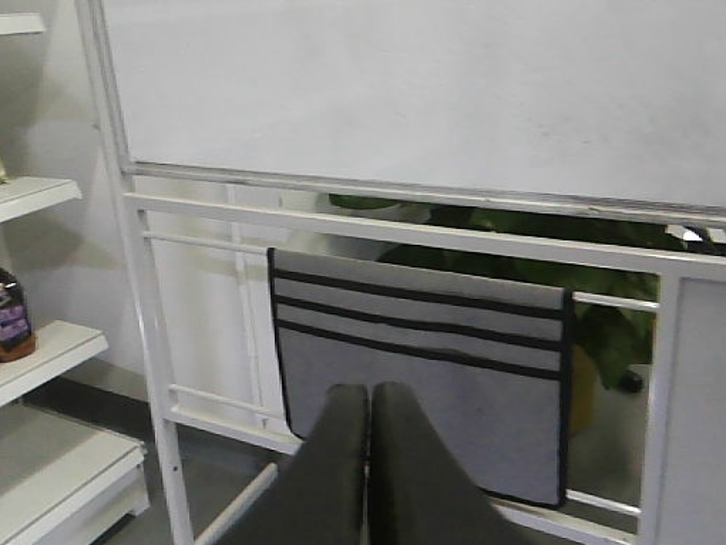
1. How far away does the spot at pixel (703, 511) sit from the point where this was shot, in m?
0.785 metres
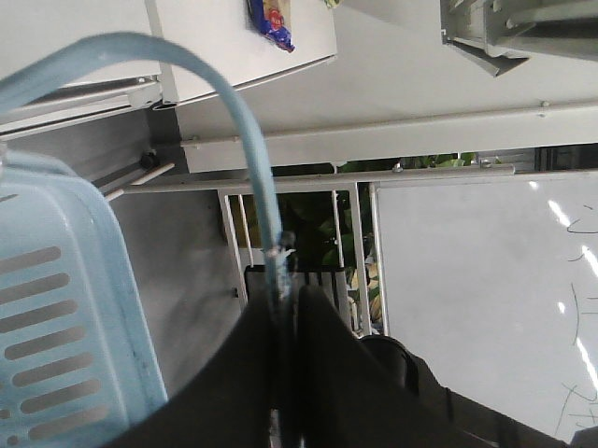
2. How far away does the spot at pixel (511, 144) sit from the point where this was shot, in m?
1.222 metres
